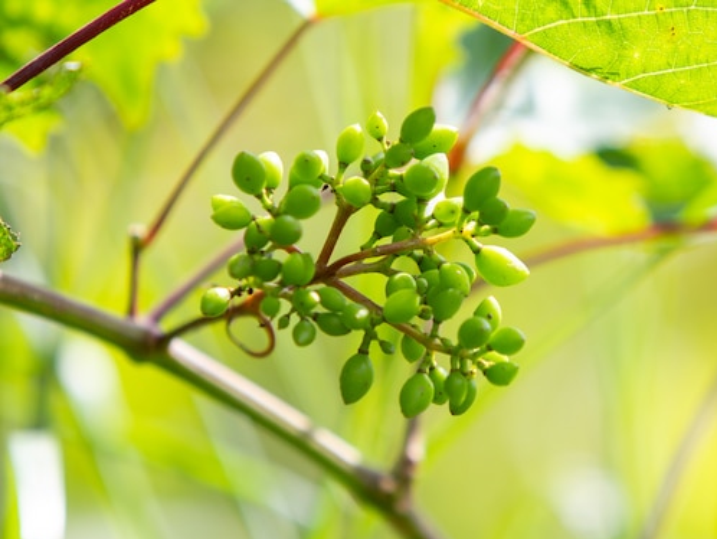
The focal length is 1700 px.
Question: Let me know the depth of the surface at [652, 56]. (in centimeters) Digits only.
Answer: 32

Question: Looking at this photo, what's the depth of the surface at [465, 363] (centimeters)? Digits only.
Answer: 30

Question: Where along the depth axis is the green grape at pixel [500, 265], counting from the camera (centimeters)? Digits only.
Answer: 30

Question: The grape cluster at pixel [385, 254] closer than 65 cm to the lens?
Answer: yes

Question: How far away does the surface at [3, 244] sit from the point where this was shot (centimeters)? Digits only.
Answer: 29

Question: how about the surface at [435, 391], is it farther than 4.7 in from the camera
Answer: yes

